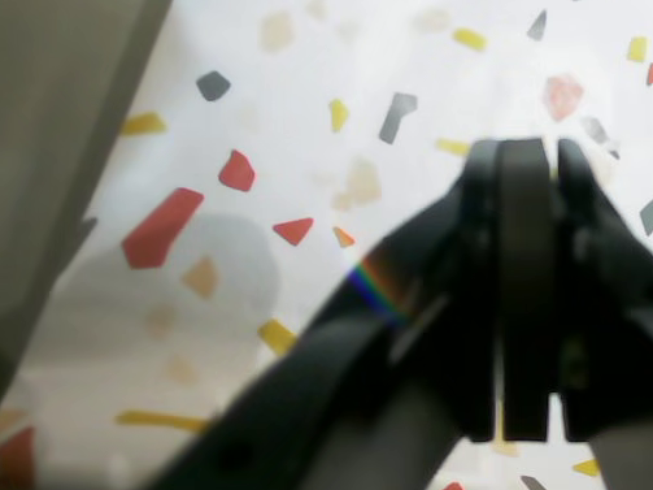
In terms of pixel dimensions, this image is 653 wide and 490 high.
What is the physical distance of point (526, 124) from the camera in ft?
0.635

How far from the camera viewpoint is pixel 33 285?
0.179m

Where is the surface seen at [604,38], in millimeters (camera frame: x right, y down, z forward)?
(81, -61, 195)

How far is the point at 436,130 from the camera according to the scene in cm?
19.0

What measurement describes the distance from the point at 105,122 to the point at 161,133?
0.49 inches

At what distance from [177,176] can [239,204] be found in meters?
0.015

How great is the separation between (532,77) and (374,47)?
0.046 metres

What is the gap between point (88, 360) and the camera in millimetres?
174

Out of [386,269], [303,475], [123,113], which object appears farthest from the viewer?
[123,113]

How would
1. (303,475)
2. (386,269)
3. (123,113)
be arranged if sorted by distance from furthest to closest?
(123,113) > (386,269) > (303,475)

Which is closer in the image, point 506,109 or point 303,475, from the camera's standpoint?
point 303,475

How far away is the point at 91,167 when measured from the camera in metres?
0.175

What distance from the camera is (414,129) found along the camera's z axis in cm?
18.9

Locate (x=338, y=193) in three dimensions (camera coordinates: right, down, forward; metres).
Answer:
(0.004, -0.013, 0.186)

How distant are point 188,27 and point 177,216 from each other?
0.043m

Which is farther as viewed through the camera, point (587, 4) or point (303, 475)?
point (587, 4)

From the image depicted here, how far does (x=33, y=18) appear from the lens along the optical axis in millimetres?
178

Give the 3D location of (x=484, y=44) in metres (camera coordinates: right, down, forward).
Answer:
(0.043, -0.056, 0.190)

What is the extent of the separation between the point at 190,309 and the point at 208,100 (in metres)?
0.049

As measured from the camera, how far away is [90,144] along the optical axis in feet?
0.584

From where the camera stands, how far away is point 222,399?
18.2 centimetres

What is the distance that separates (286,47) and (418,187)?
0.048 m
